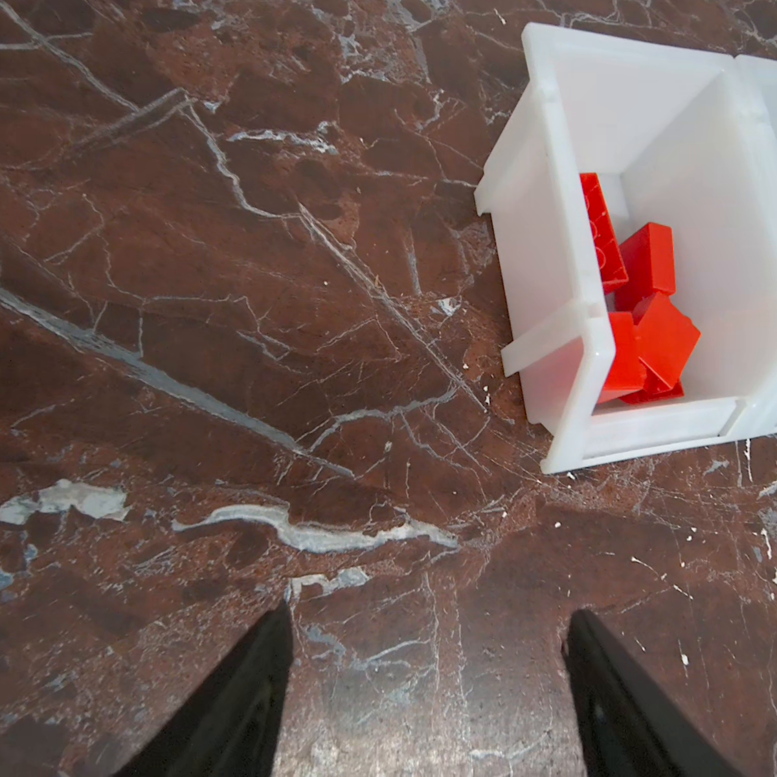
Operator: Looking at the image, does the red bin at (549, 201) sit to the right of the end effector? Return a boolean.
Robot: true
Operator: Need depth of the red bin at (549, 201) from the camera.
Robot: 18.5 centimetres
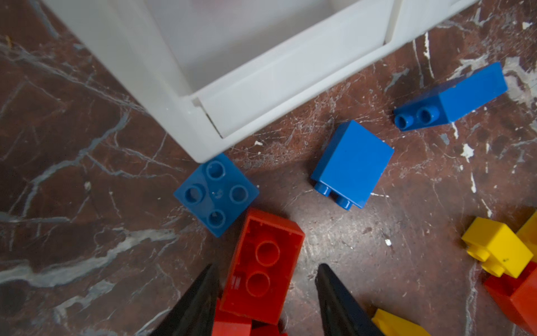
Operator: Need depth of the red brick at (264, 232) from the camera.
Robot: 10.4 centimetres
